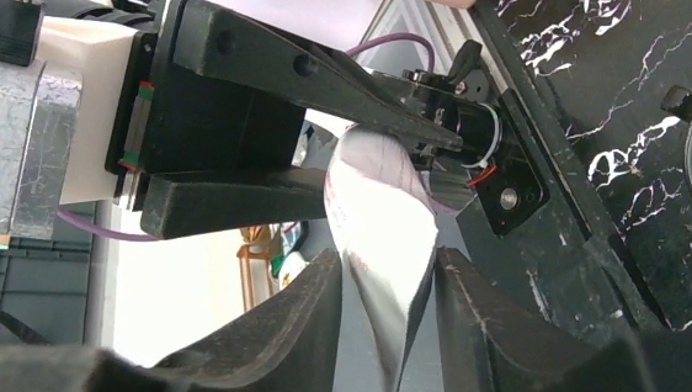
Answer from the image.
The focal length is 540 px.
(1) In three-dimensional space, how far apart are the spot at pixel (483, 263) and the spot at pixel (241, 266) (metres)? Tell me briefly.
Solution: Looks like 2.094 m.
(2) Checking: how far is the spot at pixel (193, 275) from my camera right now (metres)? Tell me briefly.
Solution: 2.414 m, roughly.
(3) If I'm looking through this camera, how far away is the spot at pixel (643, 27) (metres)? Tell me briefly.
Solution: Estimated at 0.388 m.
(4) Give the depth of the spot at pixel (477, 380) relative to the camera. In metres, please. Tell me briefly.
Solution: Depth: 0.063 m.
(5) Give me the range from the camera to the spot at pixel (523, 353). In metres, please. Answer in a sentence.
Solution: I'd estimate 0.070 m.
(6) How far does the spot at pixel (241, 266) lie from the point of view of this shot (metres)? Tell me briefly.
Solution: 2.500 m, roughly.
